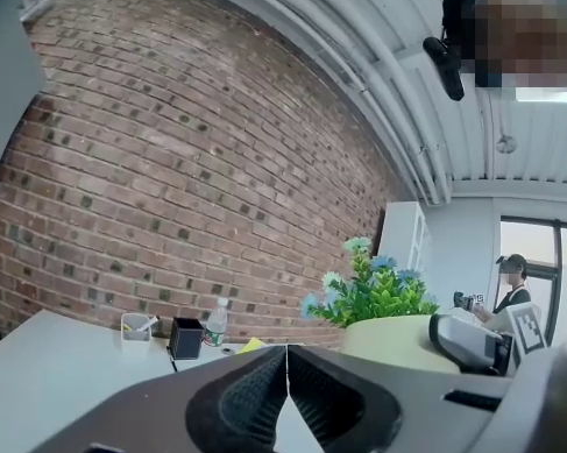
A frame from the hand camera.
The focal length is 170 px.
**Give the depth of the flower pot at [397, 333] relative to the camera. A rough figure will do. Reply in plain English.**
I'd say 4 inches.

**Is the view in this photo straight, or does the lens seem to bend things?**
Bent, with wide-angle distortion

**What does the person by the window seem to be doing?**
Holding up a handheld device

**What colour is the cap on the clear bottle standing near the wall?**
White

